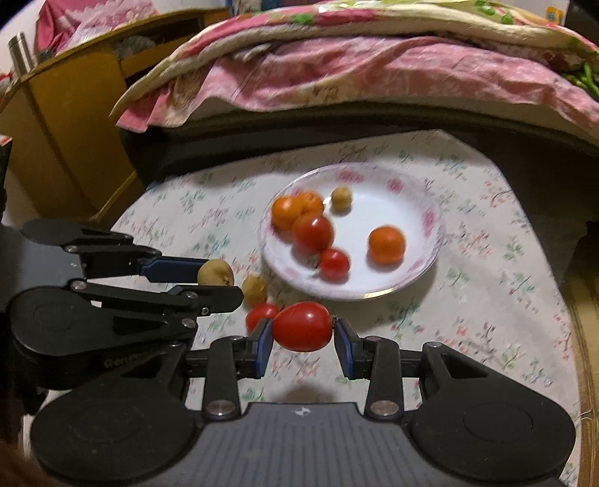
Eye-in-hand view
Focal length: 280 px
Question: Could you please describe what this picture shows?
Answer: A black gripper holds a red tomato over a floral-covered table, with a plate of small round fruits and tomatoes nearby and pink bedding in the background.

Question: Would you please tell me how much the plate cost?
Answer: Sorry, I can't tell from the photo.

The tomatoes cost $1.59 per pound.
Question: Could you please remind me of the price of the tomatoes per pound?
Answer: The tomatoes cost $1.59 per pound.

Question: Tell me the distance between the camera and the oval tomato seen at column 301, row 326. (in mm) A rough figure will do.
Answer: about 135 millimeters

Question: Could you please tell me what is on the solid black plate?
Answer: The plate is actually white with pink decorations.

